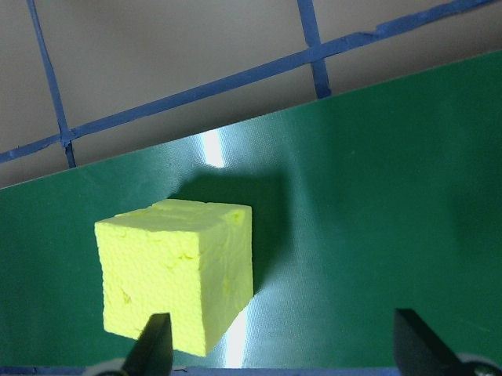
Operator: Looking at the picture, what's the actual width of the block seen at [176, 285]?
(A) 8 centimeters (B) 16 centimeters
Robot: (A)
